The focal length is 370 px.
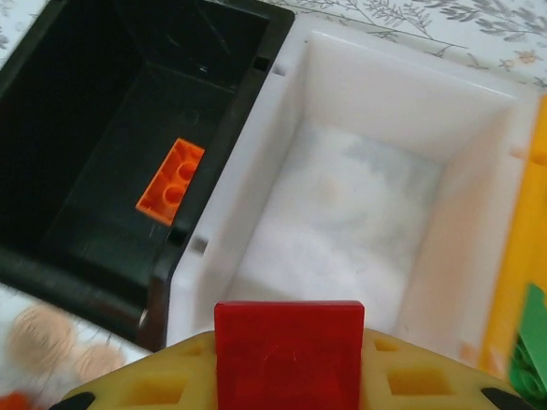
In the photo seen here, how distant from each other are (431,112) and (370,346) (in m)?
0.160

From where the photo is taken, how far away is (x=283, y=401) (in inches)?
2.73

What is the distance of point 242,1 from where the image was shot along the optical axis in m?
0.182

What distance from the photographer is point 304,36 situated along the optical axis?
17.7cm

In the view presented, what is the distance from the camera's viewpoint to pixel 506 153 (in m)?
0.159

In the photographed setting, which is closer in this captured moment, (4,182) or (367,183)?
(4,182)

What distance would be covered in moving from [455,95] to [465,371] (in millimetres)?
153

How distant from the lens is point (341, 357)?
69 mm

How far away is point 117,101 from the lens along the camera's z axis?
0.250 meters

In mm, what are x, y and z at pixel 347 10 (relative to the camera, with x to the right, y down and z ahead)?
(56, -147, 276)

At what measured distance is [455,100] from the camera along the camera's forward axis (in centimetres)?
18.4

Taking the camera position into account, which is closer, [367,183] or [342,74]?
[342,74]

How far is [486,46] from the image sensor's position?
26.3cm

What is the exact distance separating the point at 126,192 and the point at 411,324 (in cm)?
18.8

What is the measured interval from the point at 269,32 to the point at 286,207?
10.1 cm

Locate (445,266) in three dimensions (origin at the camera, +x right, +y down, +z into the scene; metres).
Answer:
(0.085, 0.030, 0.178)

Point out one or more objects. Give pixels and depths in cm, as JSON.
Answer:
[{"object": "green brick", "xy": [545, 359], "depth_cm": 17.1}, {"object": "red brick", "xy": [289, 352], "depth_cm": 6.9}, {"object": "black bin", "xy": [63, 275], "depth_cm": 18.2}, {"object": "orange brick", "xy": [170, 178], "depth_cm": 21.9}, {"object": "white bin", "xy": [400, 74], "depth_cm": 18.4}]

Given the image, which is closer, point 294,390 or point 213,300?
point 294,390
